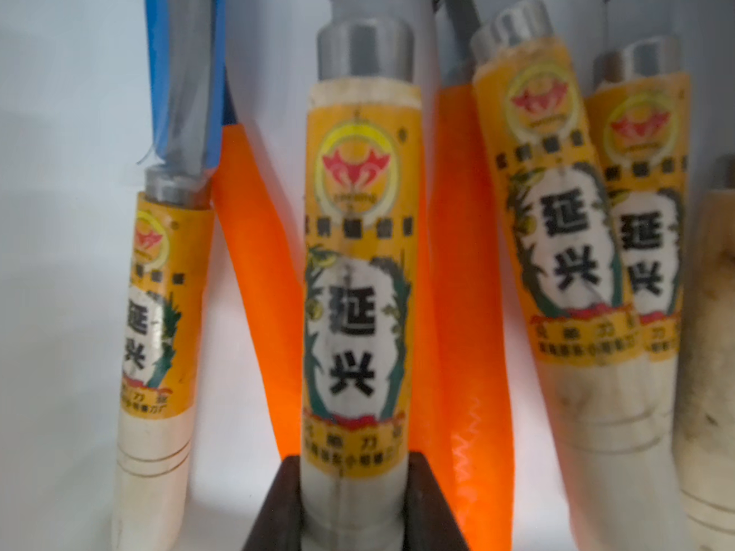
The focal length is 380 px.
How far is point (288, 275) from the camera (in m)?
0.117
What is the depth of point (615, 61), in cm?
8.8
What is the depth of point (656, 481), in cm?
8.3
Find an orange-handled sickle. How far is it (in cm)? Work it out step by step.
Location: (465, 267)
Opposite edges: (440, 338), (502, 333)
Apparent size = √((502 - 440)² + (338 - 333)²) = 62 px
Actual size ≈ 1.8 cm
Distance from the camera = focal length · actual size / apparent size = 380 · 1.8 / 62 = 11.0 cm
